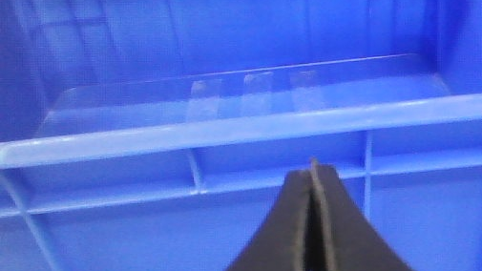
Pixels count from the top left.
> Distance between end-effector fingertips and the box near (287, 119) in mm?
approximately 65mm
